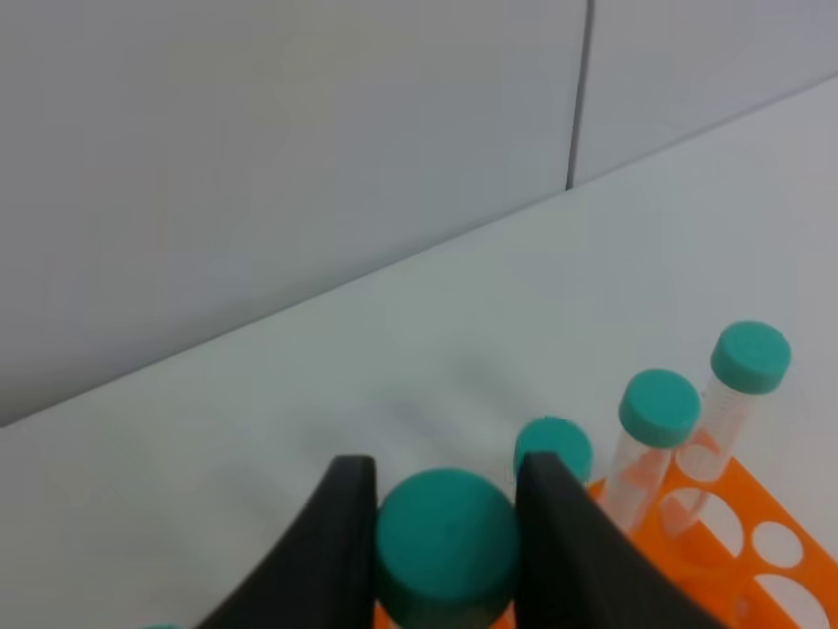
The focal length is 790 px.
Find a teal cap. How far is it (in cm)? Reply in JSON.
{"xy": [466, 583], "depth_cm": 10.2}
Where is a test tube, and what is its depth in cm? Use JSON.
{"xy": [661, 405], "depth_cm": 23.6}
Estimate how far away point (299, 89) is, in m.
0.378
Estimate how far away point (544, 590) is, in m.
0.101
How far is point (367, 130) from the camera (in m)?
0.416
